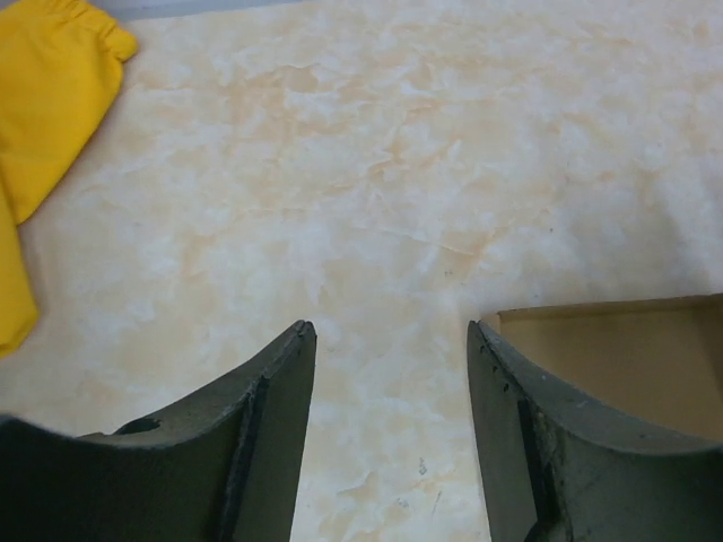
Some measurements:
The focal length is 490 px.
Question: Which way must you shift to be aligned with the box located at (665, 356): left or right? Answer in JSON.
Answer: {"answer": "right"}

Question: How far in the gripper's pointing direction does the box lie beyond the fingertips? I need it in cm. Answer in JSON.
Answer: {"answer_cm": 9.5}

